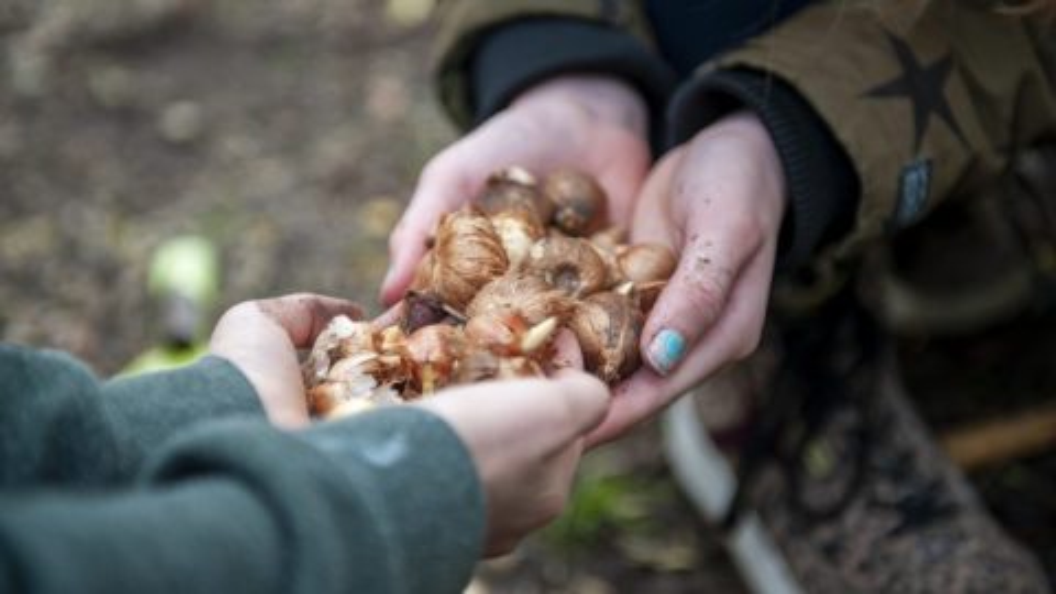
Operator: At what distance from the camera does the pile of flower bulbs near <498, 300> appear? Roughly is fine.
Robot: 0.71 metres.
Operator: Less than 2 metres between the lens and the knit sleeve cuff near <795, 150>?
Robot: Yes.
